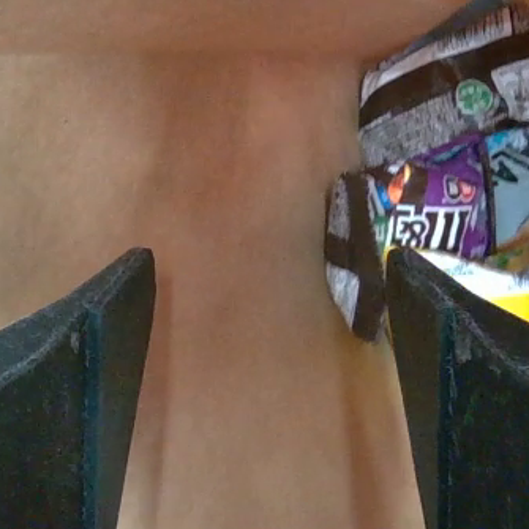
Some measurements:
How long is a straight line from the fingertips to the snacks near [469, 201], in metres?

0.152 m

